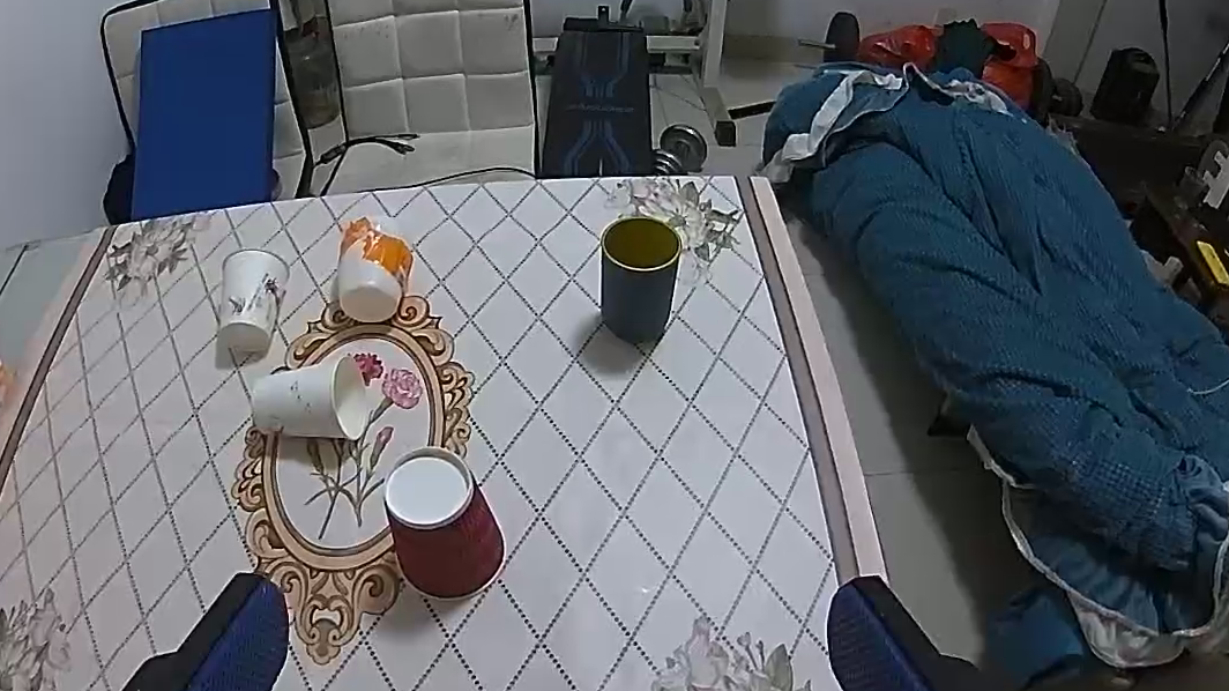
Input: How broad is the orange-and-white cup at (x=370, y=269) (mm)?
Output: 73 mm
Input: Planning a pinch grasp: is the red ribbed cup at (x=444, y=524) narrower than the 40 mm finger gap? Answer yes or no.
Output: no
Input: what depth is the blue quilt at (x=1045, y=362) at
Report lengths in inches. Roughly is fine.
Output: 42 in
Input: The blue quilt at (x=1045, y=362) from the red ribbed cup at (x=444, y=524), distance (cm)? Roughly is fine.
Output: 112 cm
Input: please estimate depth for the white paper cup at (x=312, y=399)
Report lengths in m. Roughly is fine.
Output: 0.59 m
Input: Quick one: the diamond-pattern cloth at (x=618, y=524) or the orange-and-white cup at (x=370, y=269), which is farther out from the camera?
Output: the orange-and-white cup
